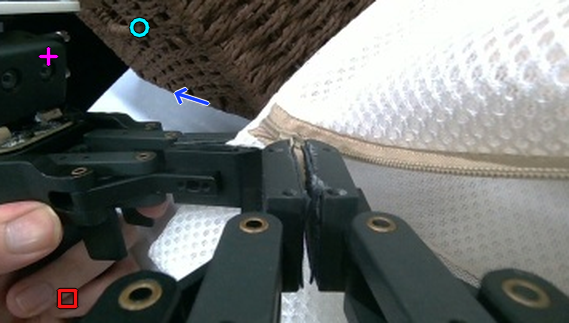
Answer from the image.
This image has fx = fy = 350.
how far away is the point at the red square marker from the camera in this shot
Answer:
16.8 cm
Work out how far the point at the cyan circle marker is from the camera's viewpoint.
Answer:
20.8 cm
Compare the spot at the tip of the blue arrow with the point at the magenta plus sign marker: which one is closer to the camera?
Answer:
The point at the magenta plus sign marker
